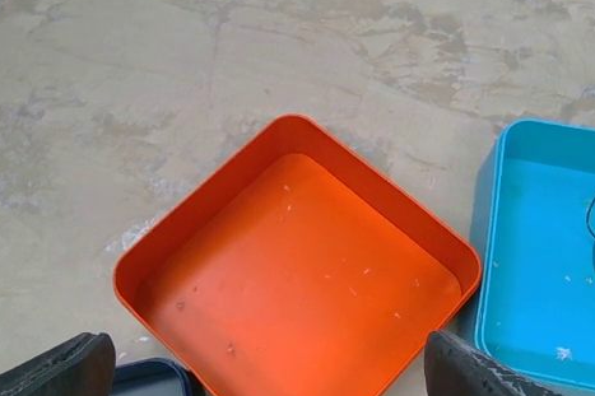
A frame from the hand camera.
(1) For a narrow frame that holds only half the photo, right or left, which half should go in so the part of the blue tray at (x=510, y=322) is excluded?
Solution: Left.
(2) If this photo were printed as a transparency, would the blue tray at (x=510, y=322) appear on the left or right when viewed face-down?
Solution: Left.
